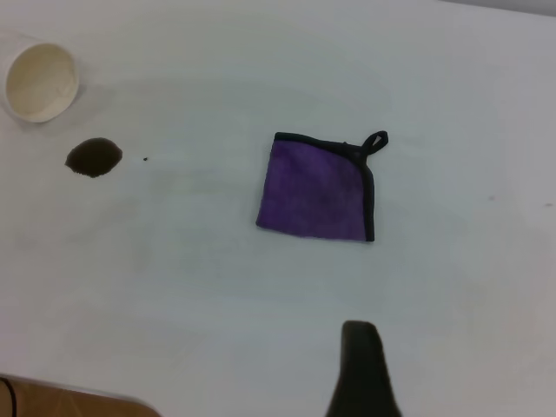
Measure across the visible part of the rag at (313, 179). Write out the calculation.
Physical size: about 11.4 cm
Endpoints: (265, 172), (374, 188)
Apparent size = sqrt((374 - 265)^2 + (188 - 172)^2) = 110 px
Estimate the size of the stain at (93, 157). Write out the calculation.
Physical size: about 5.0 cm
Endpoints: (78, 173), (110, 141)
Apparent size = sqrt((110 - 78)^2 + (173 - 141)^2) = 45 px
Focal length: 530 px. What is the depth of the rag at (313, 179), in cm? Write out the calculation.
Distance = focal length * physical size / apparent size = 530 * 11.4 / 110 = 54.9 cm
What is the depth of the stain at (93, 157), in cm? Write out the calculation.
Distance = focal length * physical size / apparent size = 530 * 5.0 / 45 = 58.9 cm
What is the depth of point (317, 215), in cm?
53.7
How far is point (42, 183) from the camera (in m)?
0.55
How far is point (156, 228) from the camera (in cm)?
53.1
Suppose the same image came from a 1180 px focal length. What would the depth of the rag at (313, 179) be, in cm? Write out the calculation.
Distance = focal length * physical size / apparent size = 1180 * 11.4 / 110 = 122.3 cm
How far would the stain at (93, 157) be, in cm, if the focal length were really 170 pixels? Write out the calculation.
Distance = focal length * physical size / apparent size = 170 * 5.0 / 45 = 18.9 cm
